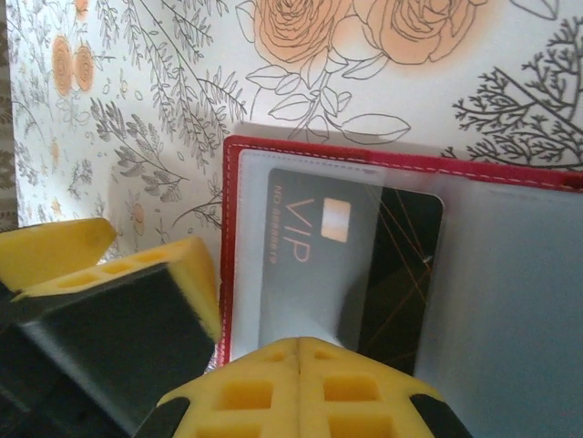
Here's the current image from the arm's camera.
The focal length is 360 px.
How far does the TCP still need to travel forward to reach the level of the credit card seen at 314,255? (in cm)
2.6 centimetres from the fingertips.
